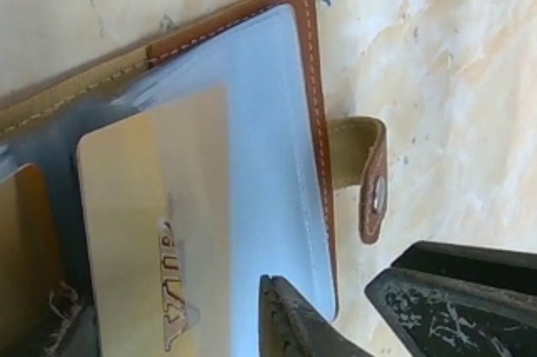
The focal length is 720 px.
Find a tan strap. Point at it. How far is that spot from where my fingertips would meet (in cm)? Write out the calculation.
Where the fingertips would meet: at (180, 294), depth ~ 14.9 cm
Tan strap: at (357, 132), depth ~ 20.3 cm
Forward = object depth - fingertip depth = 20.3 - 14.9 = 5.4 cm
Right of the fingertips ~ 5.0 cm
Down from the fingertips ~ -3.8 cm
Total distance = sqrt(forward**2 + right**2 + down**2) = sqrt(5.4**2 + 5.0**2 + (-3.8)**2) = 8.3 cm
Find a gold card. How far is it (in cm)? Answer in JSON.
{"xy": [155, 157], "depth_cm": 13.8}
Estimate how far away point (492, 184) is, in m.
0.31
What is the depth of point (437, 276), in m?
0.19
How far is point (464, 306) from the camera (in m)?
0.18
